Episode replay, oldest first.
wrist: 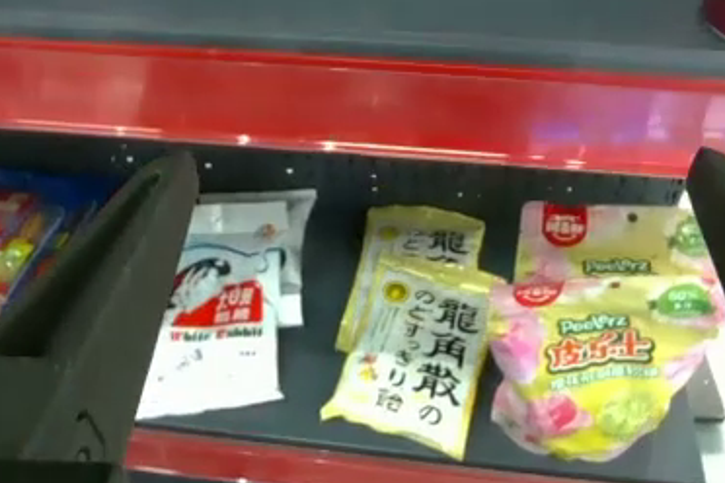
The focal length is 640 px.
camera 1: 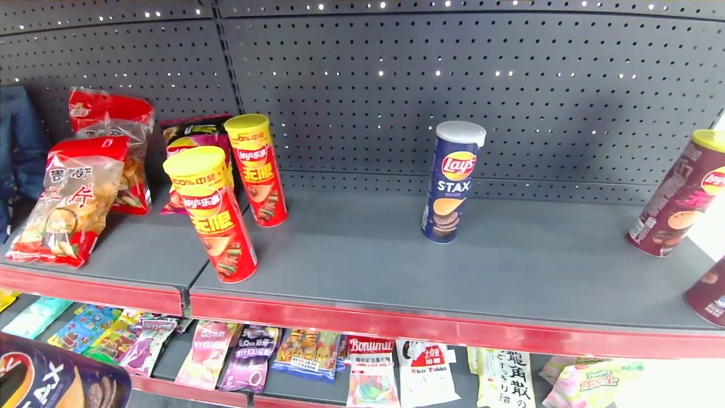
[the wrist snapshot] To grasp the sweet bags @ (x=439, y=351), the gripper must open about 119 millimetres.
